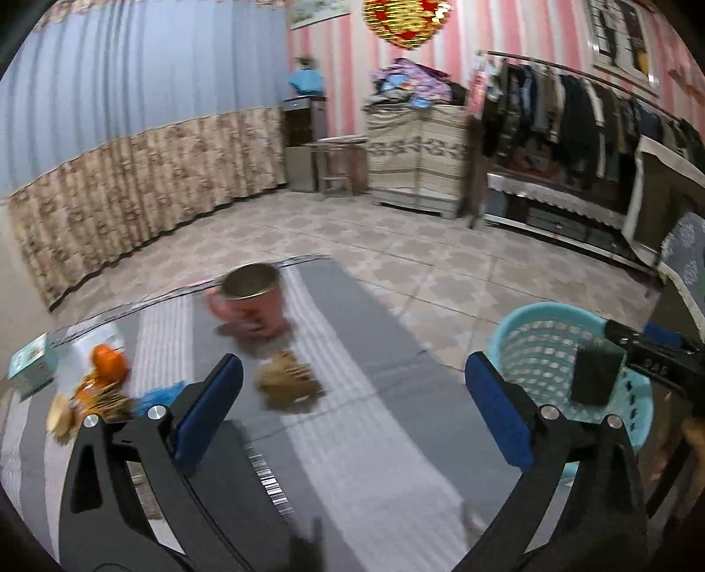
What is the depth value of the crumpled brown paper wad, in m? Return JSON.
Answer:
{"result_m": 0.22}
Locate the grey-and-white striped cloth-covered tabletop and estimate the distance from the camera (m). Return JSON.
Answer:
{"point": [353, 317], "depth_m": 0.34}
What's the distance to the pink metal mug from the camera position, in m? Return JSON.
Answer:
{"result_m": 0.27}
